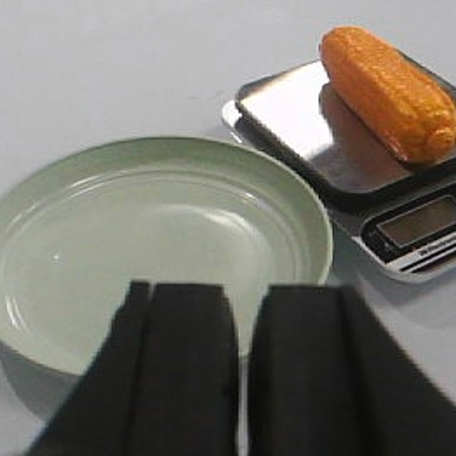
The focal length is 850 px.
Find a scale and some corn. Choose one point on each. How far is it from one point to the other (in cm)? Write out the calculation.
Scale: at (420, 218), depth ≈ 48.7 cm
Corn: at (395, 100), depth ≈ 49.9 cm
Difference across the image ≈ 6.9 cm
Depth difference = 49.9 - 48.7 = 1.2 cm
Straight-line distance = √(difference across the image² + depth difference²) = √(6.9² + 1.2²) = 7.0 cm
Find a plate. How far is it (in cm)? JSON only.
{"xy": [157, 207], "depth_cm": 52.3}
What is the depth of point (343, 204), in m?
0.489
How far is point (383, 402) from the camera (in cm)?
8.3
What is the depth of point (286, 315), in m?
0.106
